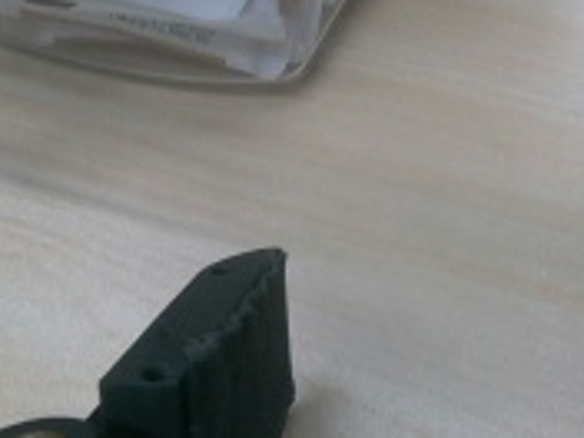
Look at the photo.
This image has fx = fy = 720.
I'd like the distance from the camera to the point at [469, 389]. 106 mm, roughly.
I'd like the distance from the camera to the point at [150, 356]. 69 mm, roughly.
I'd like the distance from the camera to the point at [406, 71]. 151 mm, roughly.
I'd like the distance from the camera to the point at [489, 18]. 156 mm, roughly.
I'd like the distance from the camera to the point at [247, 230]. 133 mm, roughly.
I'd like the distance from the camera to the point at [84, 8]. 146 mm, roughly.
